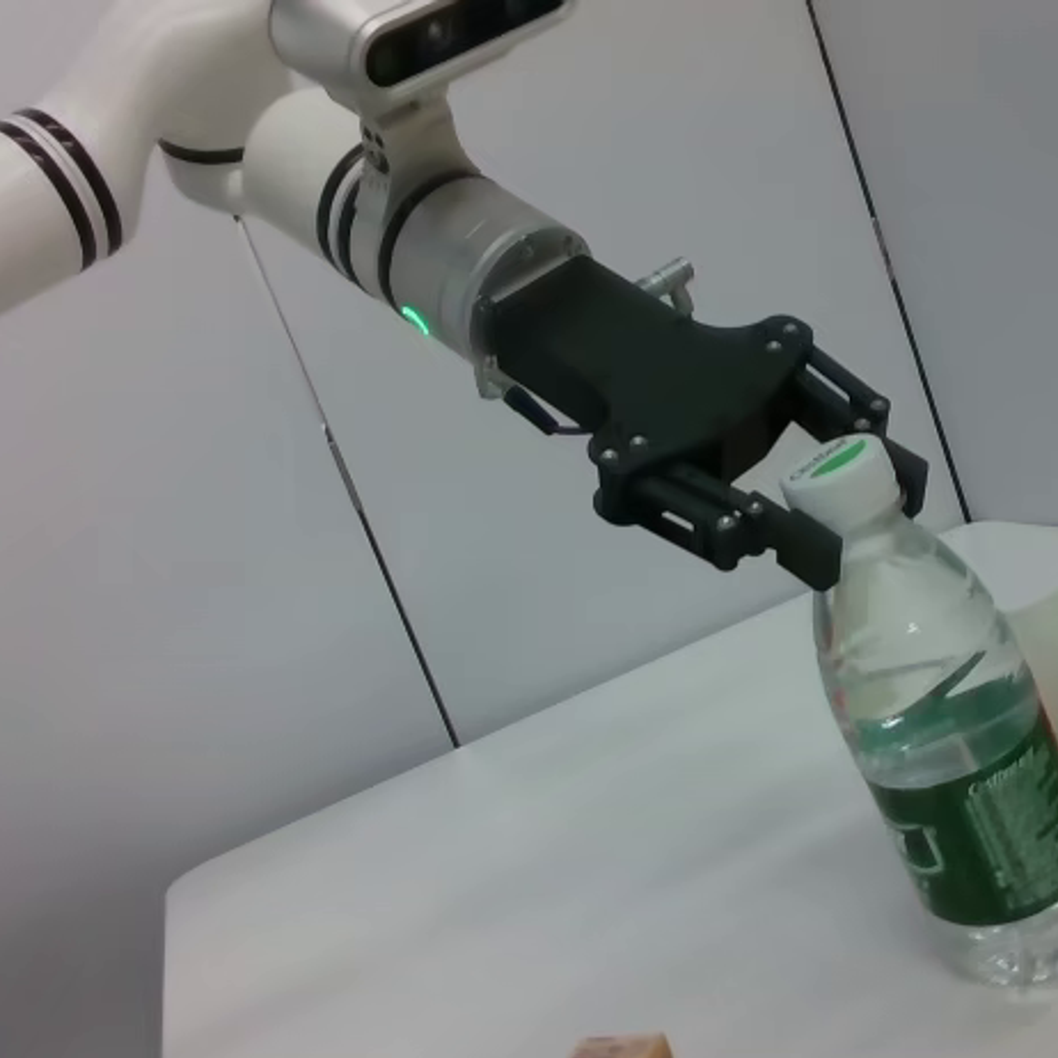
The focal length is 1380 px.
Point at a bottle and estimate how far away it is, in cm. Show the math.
Pixel: (926, 676)
Opposite edges: (855, 757), (1031, 679)
Apparent span = √((1031 - 855)² + (757 - 679)²) = 193 px
Physical span ≈ 5.9 cm
Depth = focal length × physical span / apparent span = 1380 × 5.9 / 193 = 42.2 cm
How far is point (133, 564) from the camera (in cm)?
84.5
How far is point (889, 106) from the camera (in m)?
0.905
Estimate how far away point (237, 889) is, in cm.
78.4
